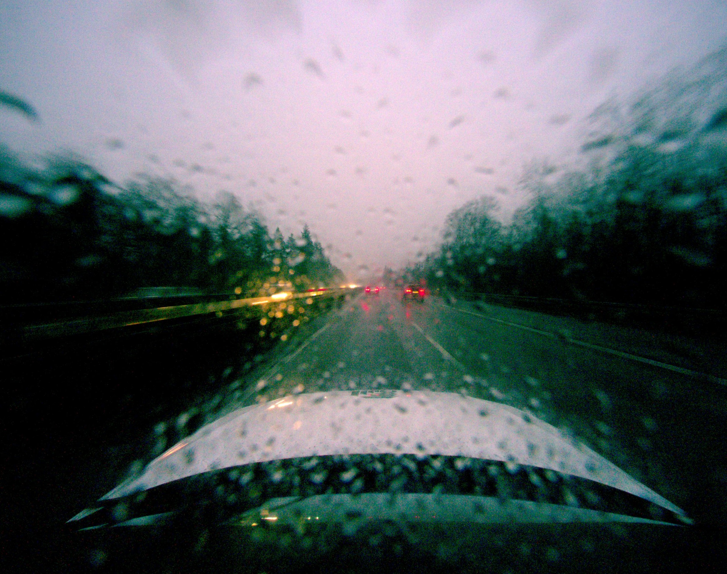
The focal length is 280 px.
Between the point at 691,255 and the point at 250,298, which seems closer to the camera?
the point at 250,298

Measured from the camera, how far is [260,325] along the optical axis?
8.99 m

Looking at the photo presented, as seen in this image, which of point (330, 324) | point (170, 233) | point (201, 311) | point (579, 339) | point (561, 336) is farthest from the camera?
point (170, 233)

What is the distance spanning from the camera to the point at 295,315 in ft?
37.6

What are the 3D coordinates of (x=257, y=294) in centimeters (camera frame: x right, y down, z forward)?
(-357, 25, 946)

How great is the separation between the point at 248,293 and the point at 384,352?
4.94 m

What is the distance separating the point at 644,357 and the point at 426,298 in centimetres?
1878

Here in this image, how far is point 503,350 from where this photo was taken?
628cm

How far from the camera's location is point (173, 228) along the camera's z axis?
4384 cm

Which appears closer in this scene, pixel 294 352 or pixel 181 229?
pixel 294 352

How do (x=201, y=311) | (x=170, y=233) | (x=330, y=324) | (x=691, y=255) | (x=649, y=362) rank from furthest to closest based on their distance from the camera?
(x=170, y=233)
(x=691, y=255)
(x=330, y=324)
(x=201, y=311)
(x=649, y=362)

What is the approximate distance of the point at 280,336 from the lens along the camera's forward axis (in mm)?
8535

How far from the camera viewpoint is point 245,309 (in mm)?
9264

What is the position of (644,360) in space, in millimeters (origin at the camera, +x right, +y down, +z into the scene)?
(5478, 1413, 5314)

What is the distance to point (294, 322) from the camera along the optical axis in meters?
10.8

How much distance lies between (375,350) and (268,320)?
5.78 metres

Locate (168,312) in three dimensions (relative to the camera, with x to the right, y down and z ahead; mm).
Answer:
(-3923, 512, 5700)

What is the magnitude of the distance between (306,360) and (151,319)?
3229 mm

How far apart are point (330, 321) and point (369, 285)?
24.8 metres

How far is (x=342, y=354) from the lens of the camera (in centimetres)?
639

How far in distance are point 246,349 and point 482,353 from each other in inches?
204

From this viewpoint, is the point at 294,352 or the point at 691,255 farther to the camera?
the point at 691,255

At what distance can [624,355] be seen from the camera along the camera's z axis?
19.0ft
